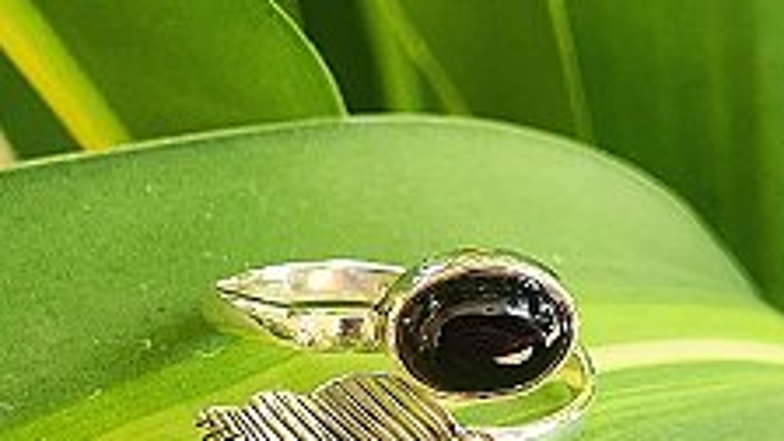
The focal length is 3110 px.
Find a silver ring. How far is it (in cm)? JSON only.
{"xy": [404, 407], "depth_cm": 17.3}
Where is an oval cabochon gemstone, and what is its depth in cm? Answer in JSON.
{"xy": [484, 334], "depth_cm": 17.1}
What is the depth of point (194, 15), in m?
0.19
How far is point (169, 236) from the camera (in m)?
0.17
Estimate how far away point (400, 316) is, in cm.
17.1
